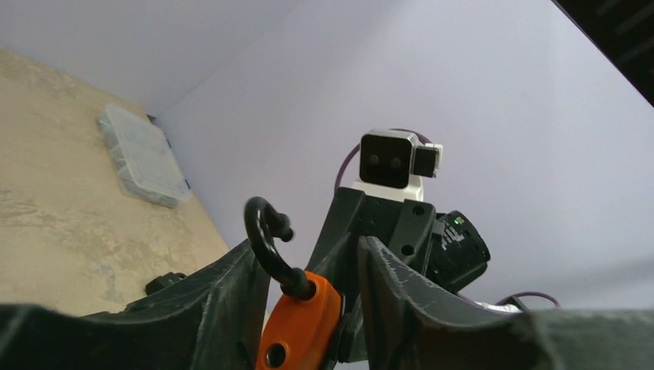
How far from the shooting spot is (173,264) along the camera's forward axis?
56.2 cm

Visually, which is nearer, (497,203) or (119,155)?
(119,155)

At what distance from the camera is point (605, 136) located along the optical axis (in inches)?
26.88

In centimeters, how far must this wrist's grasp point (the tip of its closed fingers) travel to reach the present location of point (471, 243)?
19.2

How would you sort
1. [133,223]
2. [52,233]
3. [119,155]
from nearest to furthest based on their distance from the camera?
1. [52,233]
2. [133,223]
3. [119,155]

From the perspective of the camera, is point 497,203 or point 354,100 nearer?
point 497,203

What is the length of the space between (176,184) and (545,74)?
2.688 feet

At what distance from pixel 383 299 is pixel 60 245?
466 millimetres

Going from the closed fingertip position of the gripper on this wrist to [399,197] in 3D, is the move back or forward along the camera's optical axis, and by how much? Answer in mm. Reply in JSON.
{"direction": "forward", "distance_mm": 106}

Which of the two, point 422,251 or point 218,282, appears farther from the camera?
point 422,251

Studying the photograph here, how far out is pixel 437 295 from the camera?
0.263 ft

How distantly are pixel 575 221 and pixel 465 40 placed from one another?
1.523ft

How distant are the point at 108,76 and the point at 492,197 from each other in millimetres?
865

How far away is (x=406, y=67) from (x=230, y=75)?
458mm

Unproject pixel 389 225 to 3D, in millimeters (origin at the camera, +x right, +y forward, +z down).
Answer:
(40, 232, 26)

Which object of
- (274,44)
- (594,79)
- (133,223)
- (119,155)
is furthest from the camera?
(274,44)

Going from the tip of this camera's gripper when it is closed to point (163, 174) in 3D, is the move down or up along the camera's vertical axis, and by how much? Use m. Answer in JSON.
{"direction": "up", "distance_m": 0.050}

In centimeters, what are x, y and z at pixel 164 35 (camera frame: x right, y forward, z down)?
(-35.8, 70.1, -32.7)

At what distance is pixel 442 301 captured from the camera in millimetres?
76

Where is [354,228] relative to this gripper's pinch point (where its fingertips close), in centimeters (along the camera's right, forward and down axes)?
(2.3, 8.0, 0.4)

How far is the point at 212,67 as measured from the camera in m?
0.87

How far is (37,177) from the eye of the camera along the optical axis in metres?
0.43

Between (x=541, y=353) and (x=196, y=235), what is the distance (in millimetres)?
729

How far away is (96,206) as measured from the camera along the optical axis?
0.49 metres

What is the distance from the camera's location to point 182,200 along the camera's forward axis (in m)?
0.65

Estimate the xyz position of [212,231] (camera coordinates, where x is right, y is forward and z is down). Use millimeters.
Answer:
(-274, 757, 100)

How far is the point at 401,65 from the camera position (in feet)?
2.59
